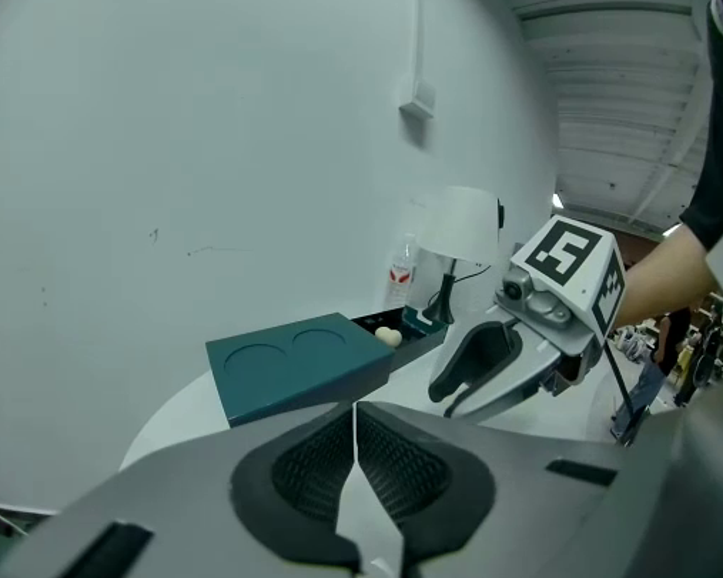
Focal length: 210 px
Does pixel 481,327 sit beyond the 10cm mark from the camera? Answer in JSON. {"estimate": true}
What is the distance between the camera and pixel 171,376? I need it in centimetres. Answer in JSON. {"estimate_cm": 32.3}
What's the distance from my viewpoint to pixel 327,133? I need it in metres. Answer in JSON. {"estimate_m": 0.372}
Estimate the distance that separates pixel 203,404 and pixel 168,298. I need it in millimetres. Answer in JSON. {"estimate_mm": 198}
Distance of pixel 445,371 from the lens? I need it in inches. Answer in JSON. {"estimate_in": 7.1}
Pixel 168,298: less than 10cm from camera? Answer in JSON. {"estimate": false}
